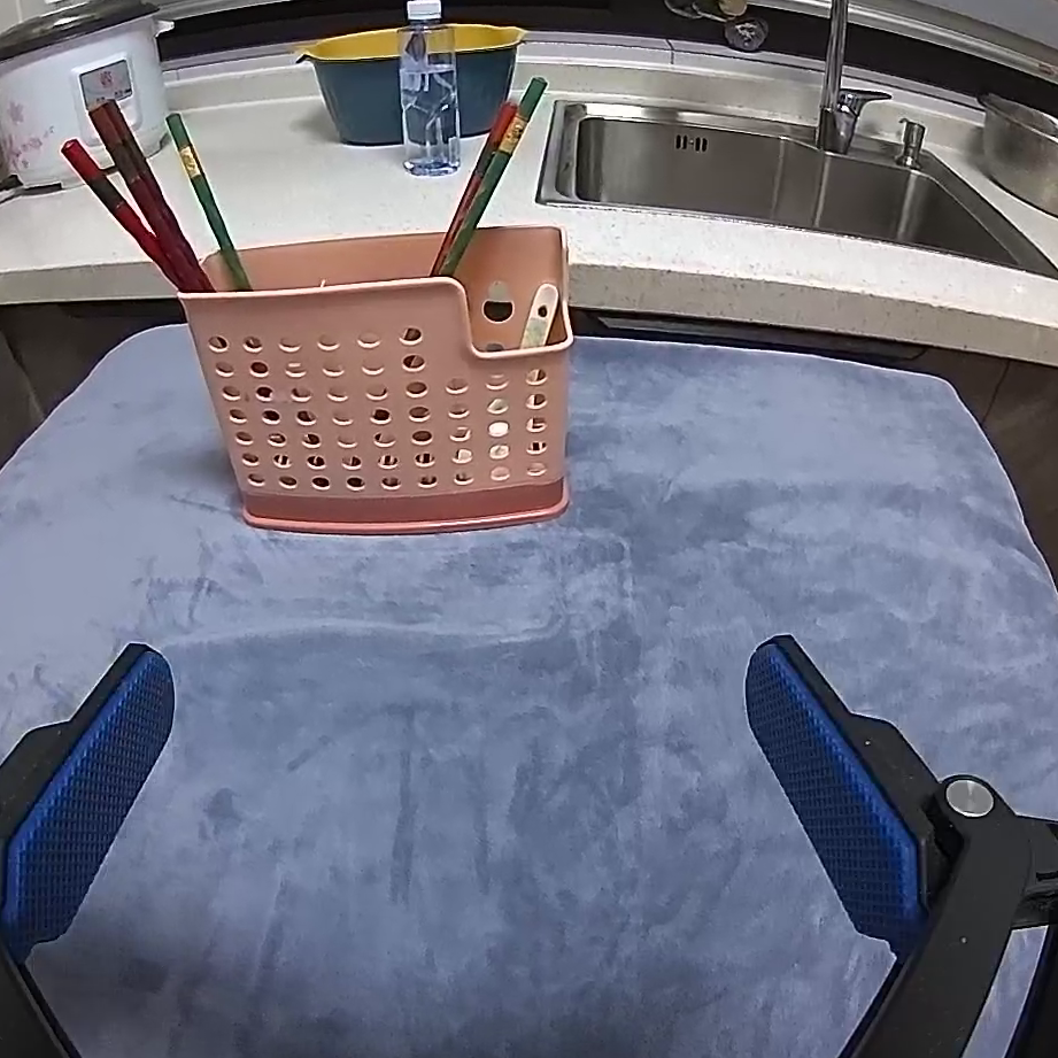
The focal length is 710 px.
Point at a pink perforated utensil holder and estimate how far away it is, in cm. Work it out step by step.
Location: (377, 393)
Opposite edges: (210, 397), (567, 372)
Size in the image = √((567 − 210)² + (397 − 372)²) = 358 px
Actual size ≈ 17.7 cm
Depth = focal length × actual size / size in the image = 710 × 17.7 / 358 = 35.1 cm
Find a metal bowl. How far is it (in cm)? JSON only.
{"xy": [1034, 155], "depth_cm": 66.2}
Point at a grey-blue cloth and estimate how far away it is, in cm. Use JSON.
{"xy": [460, 875], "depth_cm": 24.1}
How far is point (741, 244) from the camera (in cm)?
54.7
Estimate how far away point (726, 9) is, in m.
0.61
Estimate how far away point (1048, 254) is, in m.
0.58
